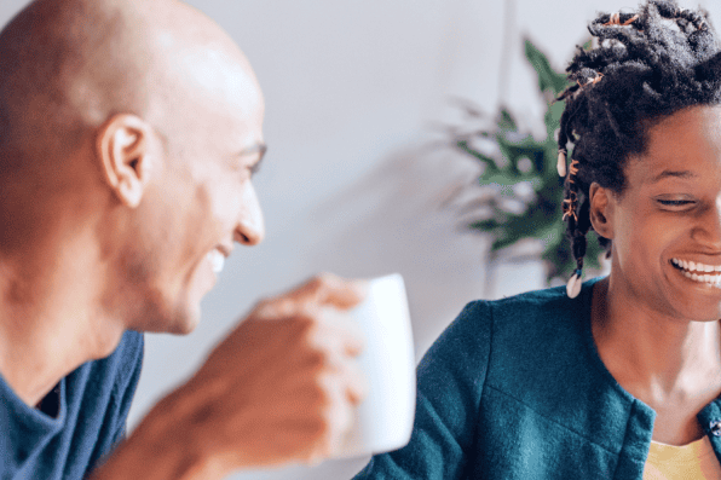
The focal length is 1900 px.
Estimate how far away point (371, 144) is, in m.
3.226
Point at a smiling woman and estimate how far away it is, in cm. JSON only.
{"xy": [595, 359], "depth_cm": 183.7}
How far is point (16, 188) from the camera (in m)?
1.336
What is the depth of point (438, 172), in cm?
323.0
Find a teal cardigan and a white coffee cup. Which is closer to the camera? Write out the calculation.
Teal cardigan: at (540, 461), depth ≈ 178.7 cm
White coffee cup: at (384, 370), depth ≈ 119.3 cm
Compare the depths: 119.3 < 178.7
Closer: white coffee cup
